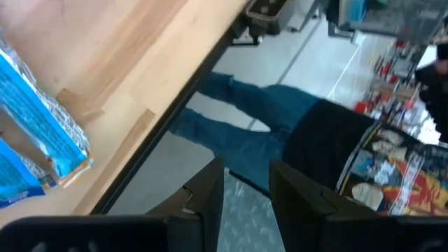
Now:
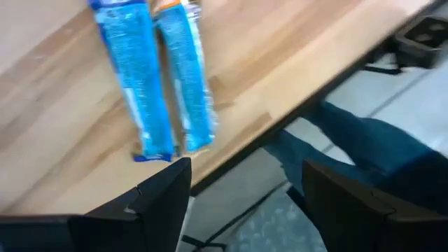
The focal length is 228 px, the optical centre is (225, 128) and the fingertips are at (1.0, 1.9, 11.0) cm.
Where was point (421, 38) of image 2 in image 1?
[263, 11]
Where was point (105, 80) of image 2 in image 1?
out of view
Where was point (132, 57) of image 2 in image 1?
out of view
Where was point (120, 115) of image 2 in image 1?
out of view
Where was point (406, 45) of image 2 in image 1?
[255, 18]
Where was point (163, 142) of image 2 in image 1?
[18, 178]
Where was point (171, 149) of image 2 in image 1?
[35, 182]
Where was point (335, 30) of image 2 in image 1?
[185, 16]
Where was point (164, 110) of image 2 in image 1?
[5, 144]
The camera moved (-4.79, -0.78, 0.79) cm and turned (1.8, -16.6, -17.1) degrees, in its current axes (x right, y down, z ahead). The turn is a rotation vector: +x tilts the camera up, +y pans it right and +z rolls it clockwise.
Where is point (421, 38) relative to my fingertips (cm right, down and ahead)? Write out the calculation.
In image 1: (263, 11)
Lens distortion: small
Without the rotation = (263, 11) rotated by (-1.8, 16.6, 17.1) degrees = (371, 35)
Disparity in x = 371 − 421 = -50 px
Pixels from centre = 371 − 225 = 146 px
Depth = (focal length × move right − pixels from centre × move ahead) / disparity = (228 × (-4.79) − 146 × 0.79) / (-50) = (-1092.12 − 115.34) / (-50) = -1207.46 / (-50) = 24.1 cm
Right of the camera ≈ 21.0 cm
Down from the camera ≈ -9.6 cm
Offset = (right, down, depth) − fingertips = (21.0, -9.6, 24.1) − (1.0, 1.9, 11.0) = (20.0, -11.5, 13.1) cm
Between the fingers? no
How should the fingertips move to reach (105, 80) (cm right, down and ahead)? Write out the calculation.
In image 1: out of view, so can't triangulate
Depth ≈ 15.8 cm
Right of the camera = (x − centre x) × depth / focal length = (105 − 225) × 15.8 / 228 = -8.3 cm
Down from the camera = (y − centre y) × depth / focal length = (80 − 128) × 15.8 / 228 = -3.3 cm
Offset = (right, down, depth) − fingertips = (-8.3, -3.3, 15.8) − (1.0, 1.9, 11.0) = (-9.3, -5.2, 4.8) cm
Between the fingers? no
